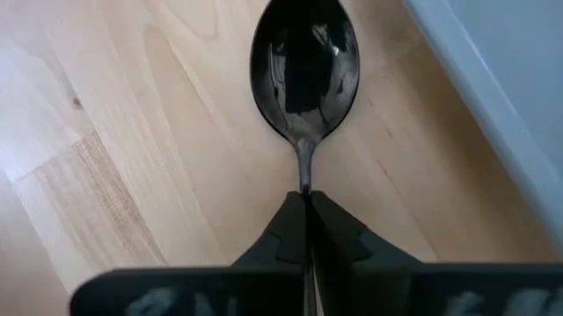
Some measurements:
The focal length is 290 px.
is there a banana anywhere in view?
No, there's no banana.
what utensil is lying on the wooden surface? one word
Spoon
which is deeper the spot at (188,66) or the spot at (436,296)
Format: JSON
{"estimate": "spot at (188,66)"}
Camera distance of the dark spoon at (306,75) in inches? Format: JSON
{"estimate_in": 3.6}
What depth would a depth sensor at the camera report for the spot at (478,132) in inches? Format: JSON
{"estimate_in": 3.8}
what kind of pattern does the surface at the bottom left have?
It has a light wood grain with visible seams between the planks.
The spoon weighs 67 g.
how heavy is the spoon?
The spoon weighs 67 g.
